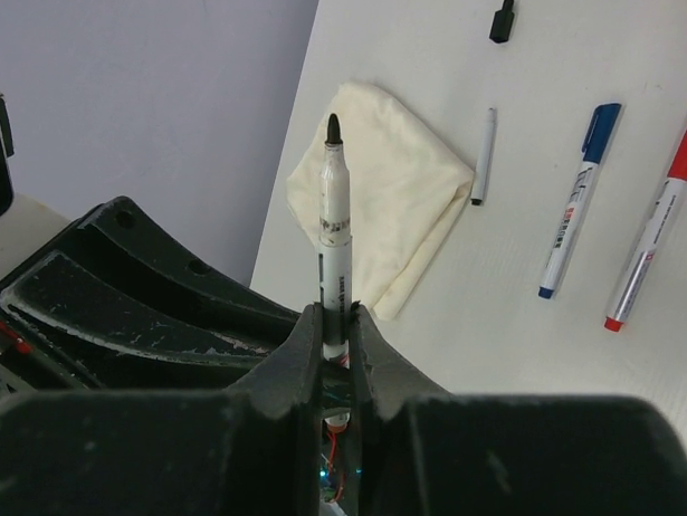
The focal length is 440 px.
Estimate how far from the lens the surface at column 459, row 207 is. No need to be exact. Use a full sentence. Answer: The surface at column 459, row 207 lies at roughly 0.38 m from the camera.
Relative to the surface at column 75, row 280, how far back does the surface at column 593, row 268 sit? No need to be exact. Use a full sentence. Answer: Relative to the surface at column 75, row 280, the surface at column 593, row 268 is further back by 0.16 m.
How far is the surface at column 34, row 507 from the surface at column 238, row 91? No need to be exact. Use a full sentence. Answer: The 3D distance between the surface at column 34, row 507 and the surface at column 238, row 91 comes to 0.70 m.
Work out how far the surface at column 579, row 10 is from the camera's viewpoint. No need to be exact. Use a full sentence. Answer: Relative to the camera, the surface at column 579, row 10 sits at a depth of 0.32 m.
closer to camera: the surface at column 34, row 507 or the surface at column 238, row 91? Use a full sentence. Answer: The surface at column 34, row 507 and the surface at column 238, row 91 differ in depth, and the closer of them is the surface at column 34, row 507.
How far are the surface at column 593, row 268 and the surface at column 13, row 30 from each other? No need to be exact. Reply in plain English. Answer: Straight-line distance, the surface at column 593, row 268 to the surface at column 13, row 30: 0.65 m.
